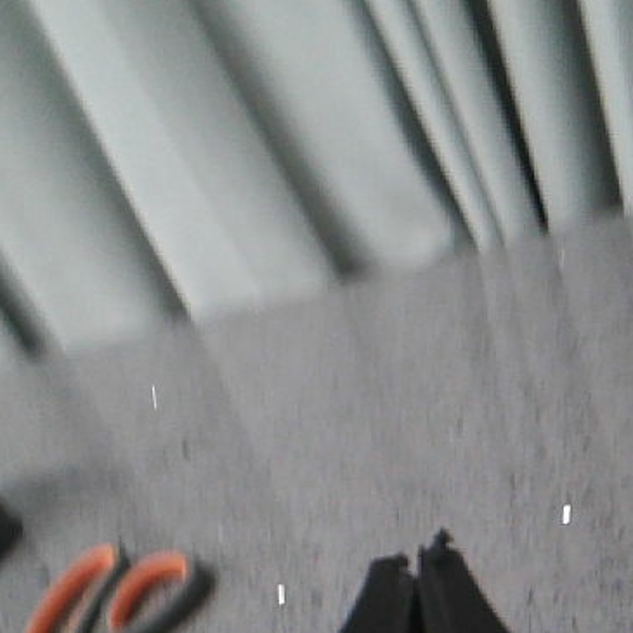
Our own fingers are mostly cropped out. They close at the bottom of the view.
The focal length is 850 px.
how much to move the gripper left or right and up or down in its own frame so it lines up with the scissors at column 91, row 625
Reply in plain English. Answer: The sideways and vertical offset from the gripper's axis to the scissors at column 91, row 625 is 13.6 cm left and 15.0 cm down.
